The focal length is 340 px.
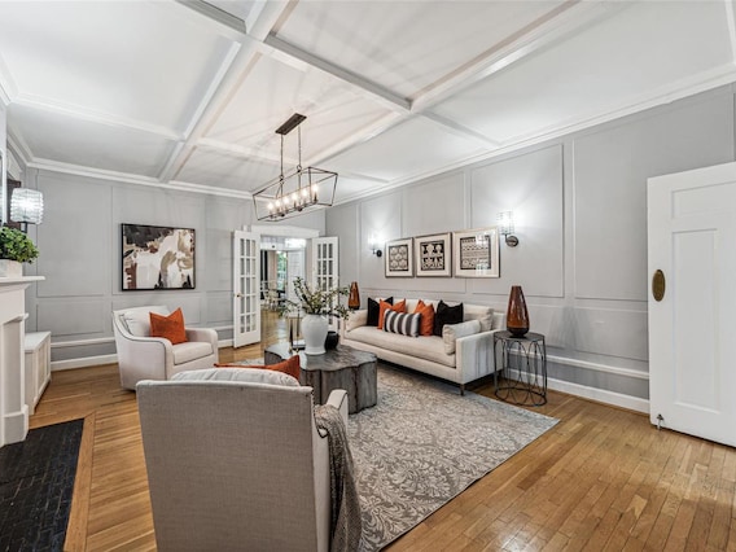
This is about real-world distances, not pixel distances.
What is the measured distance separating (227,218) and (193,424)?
5105 millimetres

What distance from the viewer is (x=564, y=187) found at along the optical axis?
11.7 ft

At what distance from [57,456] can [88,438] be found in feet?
0.87

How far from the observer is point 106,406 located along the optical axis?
3.14 m

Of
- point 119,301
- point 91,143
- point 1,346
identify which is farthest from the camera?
point 119,301

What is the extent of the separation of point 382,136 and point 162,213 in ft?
11.9

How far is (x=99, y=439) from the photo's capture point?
251 centimetres

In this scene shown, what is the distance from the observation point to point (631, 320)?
3172 mm

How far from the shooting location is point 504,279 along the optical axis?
13.4 feet

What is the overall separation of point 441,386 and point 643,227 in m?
2.35

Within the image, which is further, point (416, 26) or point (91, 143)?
point (91, 143)

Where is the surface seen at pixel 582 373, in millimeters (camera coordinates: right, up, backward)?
(2081, -953, -3467)

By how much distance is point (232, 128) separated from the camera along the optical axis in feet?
10.9

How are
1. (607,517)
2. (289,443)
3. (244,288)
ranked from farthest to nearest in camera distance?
(244,288), (607,517), (289,443)

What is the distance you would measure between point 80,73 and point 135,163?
2114 mm

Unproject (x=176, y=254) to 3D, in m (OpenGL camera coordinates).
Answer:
(-2.95, 0.33, -5.17)

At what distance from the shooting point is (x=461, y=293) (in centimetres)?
456

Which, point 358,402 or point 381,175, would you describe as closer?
point 358,402

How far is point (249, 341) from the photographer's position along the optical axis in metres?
5.74

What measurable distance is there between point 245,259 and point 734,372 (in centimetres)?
572

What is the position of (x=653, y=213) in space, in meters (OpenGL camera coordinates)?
(2.27, 0.50, -2.86)

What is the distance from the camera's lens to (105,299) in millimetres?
4607

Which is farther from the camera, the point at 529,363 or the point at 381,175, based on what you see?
the point at 381,175
